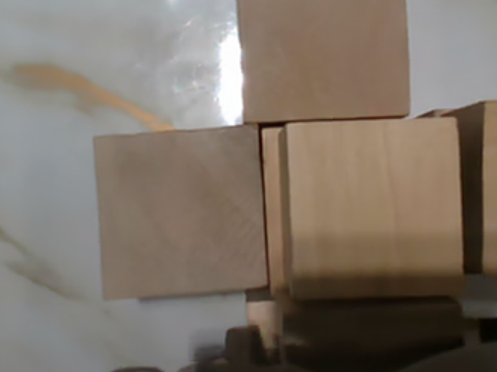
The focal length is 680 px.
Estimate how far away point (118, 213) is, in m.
0.24
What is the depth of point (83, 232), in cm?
29.8
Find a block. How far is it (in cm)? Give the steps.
Location: (321, 6)
Endpoints: (242, 41), (407, 33)
Apparent span = √((407 - 242)² + (41 - 33)²) = 165 px
Physical span ≈ 5.7 cm
Distance = focal length × physical span / apparent span = 680 × 5.7 / 165 = 23.5 cm
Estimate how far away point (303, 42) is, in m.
0.24
